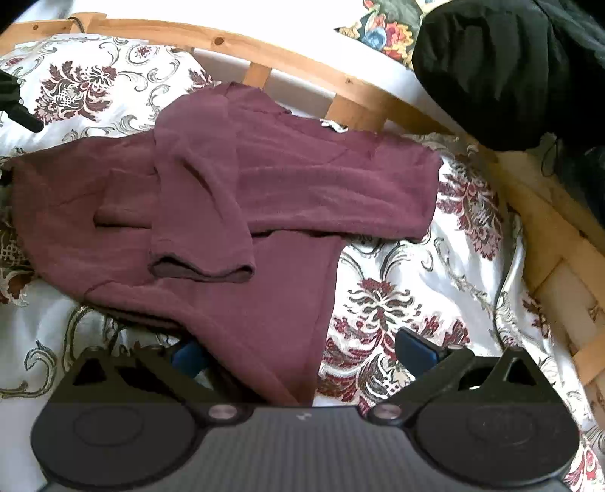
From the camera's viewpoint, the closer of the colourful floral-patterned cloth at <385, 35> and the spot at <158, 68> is the spot at <158, 68>.
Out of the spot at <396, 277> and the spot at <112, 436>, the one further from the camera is the spot at <396, 277>.
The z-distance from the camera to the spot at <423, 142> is 434 millimeters.
